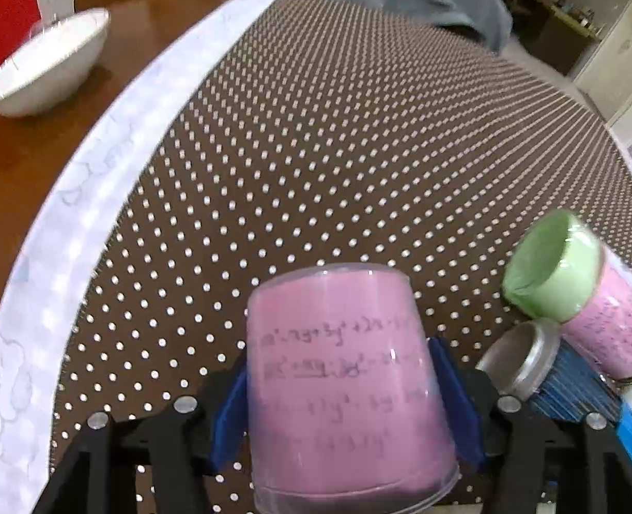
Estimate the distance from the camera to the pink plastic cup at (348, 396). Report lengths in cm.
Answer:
7.6
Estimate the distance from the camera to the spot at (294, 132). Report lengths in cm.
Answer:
21.7
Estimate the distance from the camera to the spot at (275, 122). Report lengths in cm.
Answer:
21.9
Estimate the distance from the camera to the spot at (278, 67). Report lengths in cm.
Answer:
25.7
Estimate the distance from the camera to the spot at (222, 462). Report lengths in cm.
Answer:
6.7
